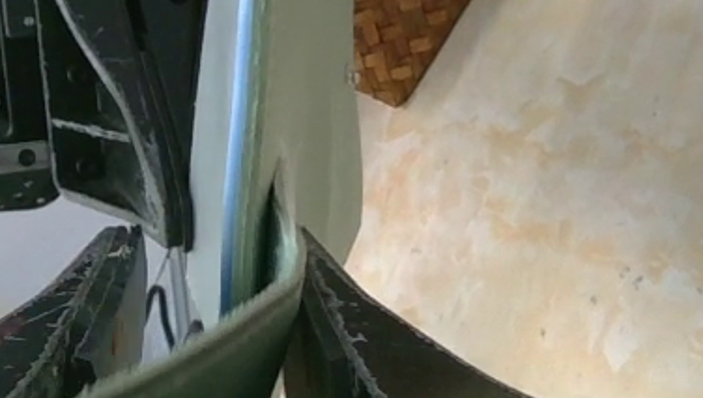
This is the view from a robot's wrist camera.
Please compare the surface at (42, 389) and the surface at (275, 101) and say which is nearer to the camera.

The surface at (42, 389)

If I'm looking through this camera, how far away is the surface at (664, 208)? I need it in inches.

10.6 inches

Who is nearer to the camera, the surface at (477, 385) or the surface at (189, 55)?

The surface at (477, 385)

